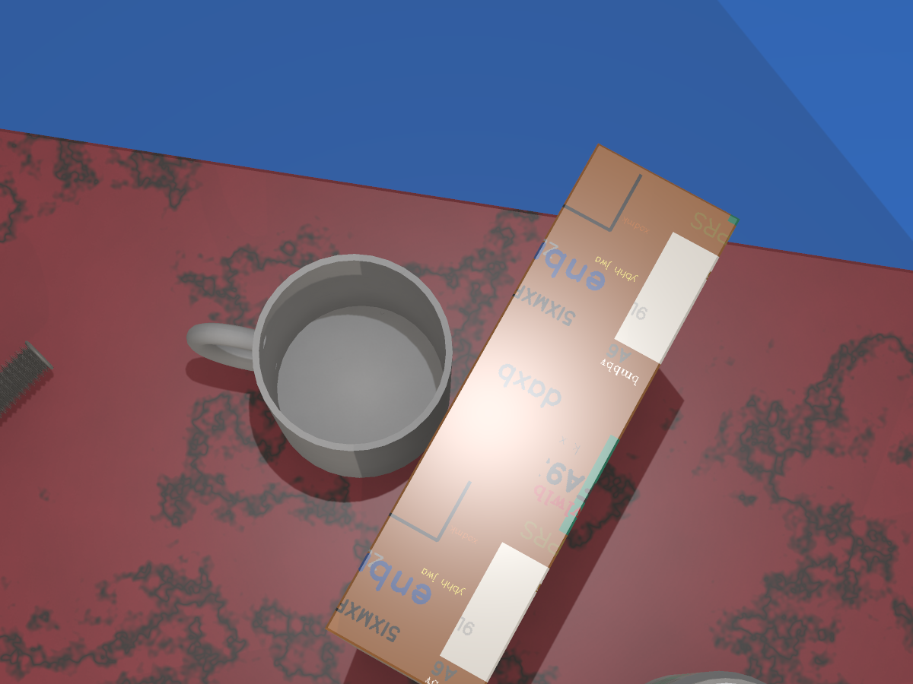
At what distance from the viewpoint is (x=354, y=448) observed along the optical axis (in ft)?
2.812

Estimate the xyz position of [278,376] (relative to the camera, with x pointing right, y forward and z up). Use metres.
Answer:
(-0.089, 0.966, -0.017)

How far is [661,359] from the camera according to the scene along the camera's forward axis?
0.682 meters

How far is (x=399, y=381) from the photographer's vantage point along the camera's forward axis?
3.173ft

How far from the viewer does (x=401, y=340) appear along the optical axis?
0.971 meters

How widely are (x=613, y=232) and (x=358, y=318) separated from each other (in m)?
0.303

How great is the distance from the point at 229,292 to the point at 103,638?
183 mm

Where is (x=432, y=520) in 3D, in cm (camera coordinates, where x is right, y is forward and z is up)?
(-0.8, 67.1, -6.2)

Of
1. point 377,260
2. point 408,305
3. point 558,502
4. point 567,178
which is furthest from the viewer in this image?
point 567,178

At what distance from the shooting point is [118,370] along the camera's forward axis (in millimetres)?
971

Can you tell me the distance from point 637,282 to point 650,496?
0.294 meters

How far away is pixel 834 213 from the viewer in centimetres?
166.9

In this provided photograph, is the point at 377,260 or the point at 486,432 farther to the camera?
the point at 377,260

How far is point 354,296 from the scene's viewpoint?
37.43 inches

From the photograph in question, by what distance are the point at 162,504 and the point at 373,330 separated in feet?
0.445

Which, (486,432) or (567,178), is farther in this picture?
(567,178)

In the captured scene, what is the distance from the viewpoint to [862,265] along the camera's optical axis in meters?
0.985
